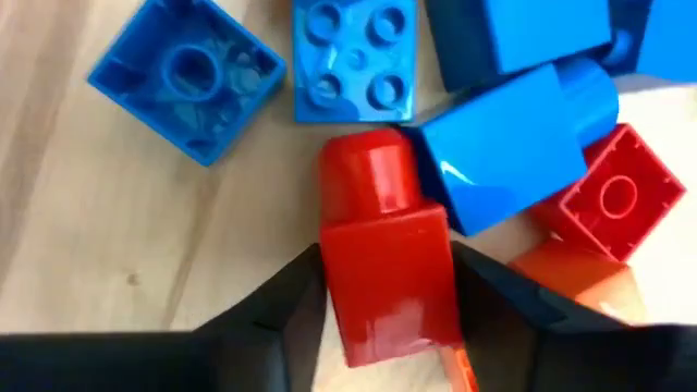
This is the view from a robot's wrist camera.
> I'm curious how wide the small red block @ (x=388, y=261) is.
approximately 3.1 centimetres
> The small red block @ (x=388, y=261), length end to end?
approximately 5.7 centimetres
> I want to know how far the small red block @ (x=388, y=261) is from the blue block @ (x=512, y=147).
approximately 4.4 centimetres
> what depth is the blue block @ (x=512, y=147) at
approximately 9.2 centimetres
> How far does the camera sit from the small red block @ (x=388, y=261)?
approximately 8.5 centimetres
